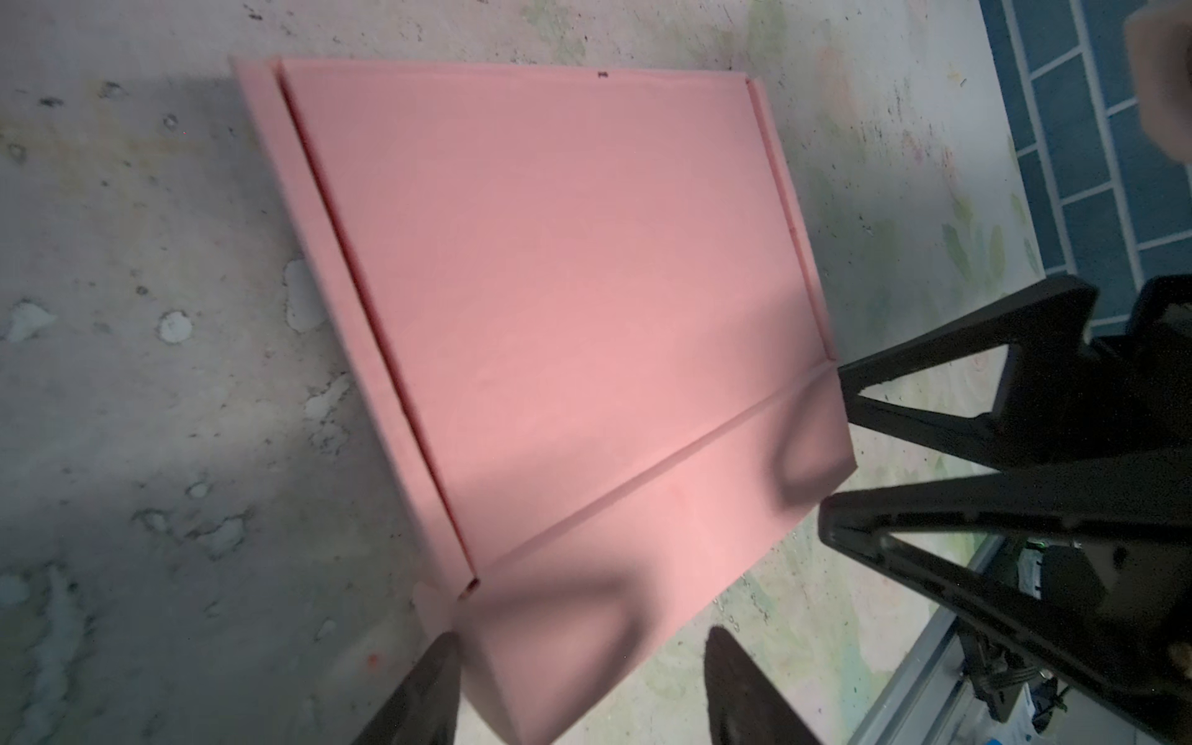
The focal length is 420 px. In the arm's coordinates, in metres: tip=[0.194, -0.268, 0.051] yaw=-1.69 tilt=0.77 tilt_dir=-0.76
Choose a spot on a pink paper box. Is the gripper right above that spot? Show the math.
Pink paper box: pixel (552, 231)
Going straight down, the gripper lands at: (571, 646)
Gap right in the image: about -0.006 m
Gap up in the image: about 0.092 m
Image right, in the arm's axes = (cos(yaw), sin(yaw)) = (cos(-1.69), sin(-1.69)) = (-0.119, -0.993)
Image up, in the arm's axes = (-sin(yaw), cos(yaw)) = (0.993, -0.119)
Move = gap right * image right + gap up * image up = -0.006 * (-0.119, -0.993) + 0.092 * (0.993, -0.119) = (0.092, -0.005) m
New position = tip + move = (0.194, -0.268) + (0.092, -0.005) = (0.286, -0.273) m
Distance to move = sqrt(0.092^2 + (-0.005)^2) = 0.092 m
Lined up (within 0.02 m)? 0.092 >= 0.02, so no
